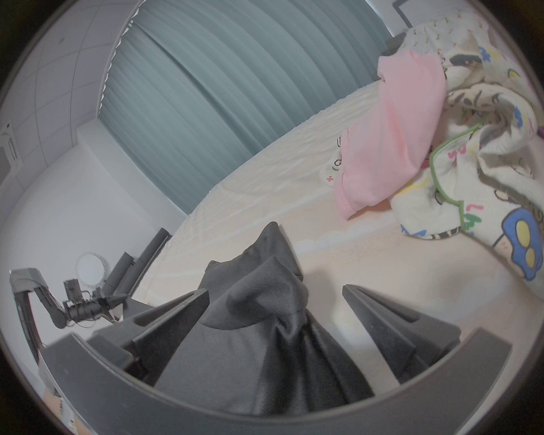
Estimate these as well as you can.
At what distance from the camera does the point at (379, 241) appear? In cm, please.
9.1cm
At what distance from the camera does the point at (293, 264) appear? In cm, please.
12.6cm
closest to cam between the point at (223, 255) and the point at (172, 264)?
The point at (223, 255)
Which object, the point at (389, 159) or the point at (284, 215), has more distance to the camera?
The point at (284, 215)
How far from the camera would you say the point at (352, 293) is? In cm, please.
7.3cm
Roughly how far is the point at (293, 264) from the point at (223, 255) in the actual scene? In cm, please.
14.8cm
